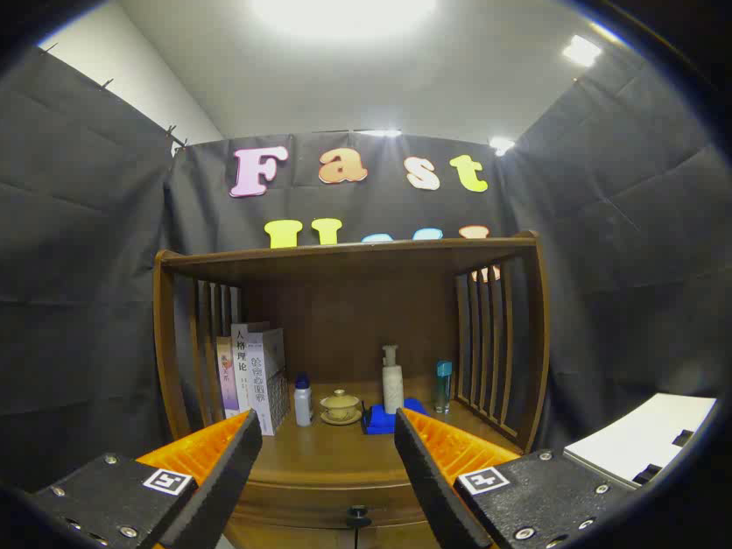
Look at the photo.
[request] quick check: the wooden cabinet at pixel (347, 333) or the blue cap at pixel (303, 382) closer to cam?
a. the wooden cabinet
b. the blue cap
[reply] b
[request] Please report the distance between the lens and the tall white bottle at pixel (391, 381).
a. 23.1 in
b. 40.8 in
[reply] a
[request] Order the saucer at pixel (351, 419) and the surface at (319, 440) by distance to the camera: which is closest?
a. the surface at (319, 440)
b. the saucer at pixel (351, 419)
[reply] a
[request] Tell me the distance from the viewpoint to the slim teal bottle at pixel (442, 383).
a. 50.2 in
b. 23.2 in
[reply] b
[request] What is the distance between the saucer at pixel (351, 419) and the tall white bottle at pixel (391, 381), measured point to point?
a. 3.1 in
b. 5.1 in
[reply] b
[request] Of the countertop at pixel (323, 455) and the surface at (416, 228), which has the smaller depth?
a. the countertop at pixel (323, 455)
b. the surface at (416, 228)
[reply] a
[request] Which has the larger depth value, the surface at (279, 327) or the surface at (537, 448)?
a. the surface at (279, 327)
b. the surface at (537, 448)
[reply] b
